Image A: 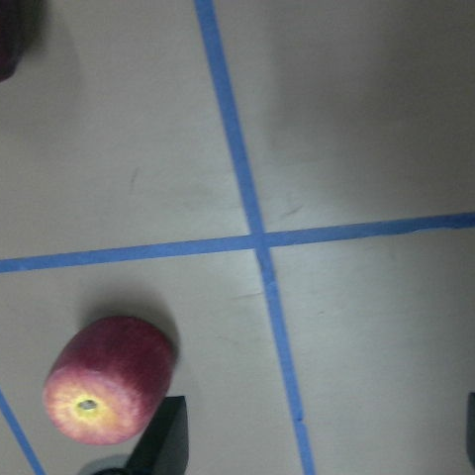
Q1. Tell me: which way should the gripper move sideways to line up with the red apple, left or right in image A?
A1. Left.

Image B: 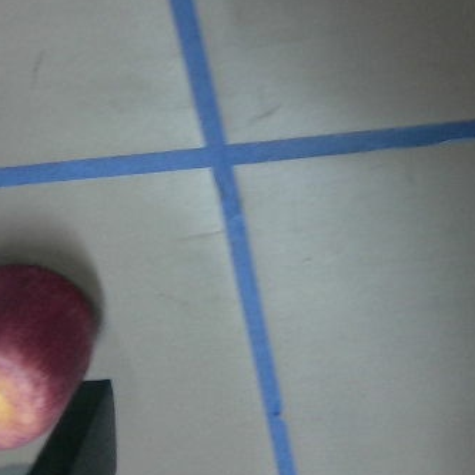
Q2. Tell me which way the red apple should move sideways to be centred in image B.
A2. Right.

